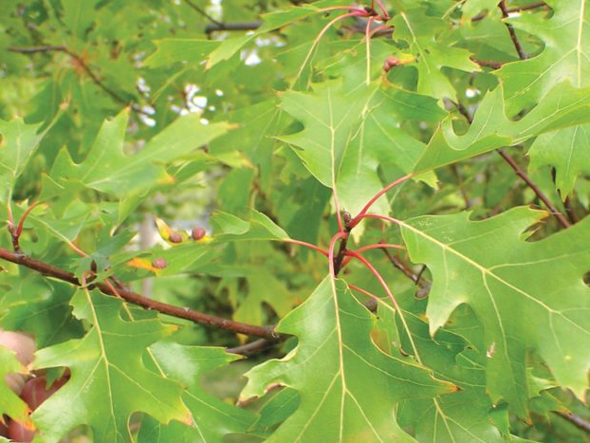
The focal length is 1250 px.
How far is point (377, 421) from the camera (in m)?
0.570
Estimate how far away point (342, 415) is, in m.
0.572
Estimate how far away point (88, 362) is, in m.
0.600
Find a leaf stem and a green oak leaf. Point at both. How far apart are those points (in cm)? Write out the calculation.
Leaf stem: pixel (377, 198), depth ≈ 61.2 cm
Green oak leaf: pixel (340, 435), depth ≈ 57.2 cm
Offset across the image ≈ 11.4 cm
Depth offset = 61.2 - 57.2 = 4.0 cm
Distance = sqrt(offset across the image^2 + depth offset^2) = sqrt(11.4^2 + 4.0^2) = 12.1 cm
